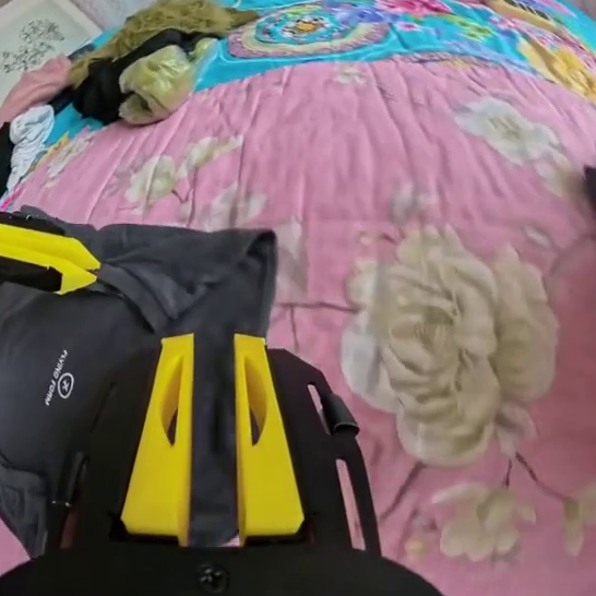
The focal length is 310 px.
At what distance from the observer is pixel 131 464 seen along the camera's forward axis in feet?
0.188

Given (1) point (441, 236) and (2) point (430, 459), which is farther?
(1) point (441, 236)

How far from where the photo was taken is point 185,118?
407mm

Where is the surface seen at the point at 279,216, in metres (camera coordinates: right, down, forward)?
(-0.015, -0.078, 0.293)

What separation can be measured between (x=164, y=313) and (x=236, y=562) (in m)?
0.241

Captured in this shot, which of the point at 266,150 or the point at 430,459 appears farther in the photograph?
the point at 266,150

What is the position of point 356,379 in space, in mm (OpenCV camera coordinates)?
(45, 58, 224)

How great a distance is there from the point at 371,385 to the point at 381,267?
9.5 cm

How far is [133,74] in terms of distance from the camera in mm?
363

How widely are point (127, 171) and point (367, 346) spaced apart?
0.386 m

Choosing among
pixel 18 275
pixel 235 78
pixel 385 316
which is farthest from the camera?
pixel 235 78

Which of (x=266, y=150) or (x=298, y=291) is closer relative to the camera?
(x=298, y=291)

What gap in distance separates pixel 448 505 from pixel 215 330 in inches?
8.68

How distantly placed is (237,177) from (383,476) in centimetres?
30.9

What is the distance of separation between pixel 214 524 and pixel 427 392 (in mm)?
179

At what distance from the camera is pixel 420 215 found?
264 millimetres

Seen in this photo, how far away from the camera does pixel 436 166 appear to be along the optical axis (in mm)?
279

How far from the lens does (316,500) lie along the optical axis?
0.060 metres

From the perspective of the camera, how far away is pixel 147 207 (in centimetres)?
33.2

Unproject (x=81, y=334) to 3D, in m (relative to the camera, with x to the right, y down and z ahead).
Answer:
(-0.223, 0.034, 0.262)

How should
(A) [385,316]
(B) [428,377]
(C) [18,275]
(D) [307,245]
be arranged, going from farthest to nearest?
(D) [307,245] → (A) [385,316] → (B) [428,377] → (C) [18,275]

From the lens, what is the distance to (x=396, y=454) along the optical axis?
192mm

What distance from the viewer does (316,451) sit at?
7.3cm
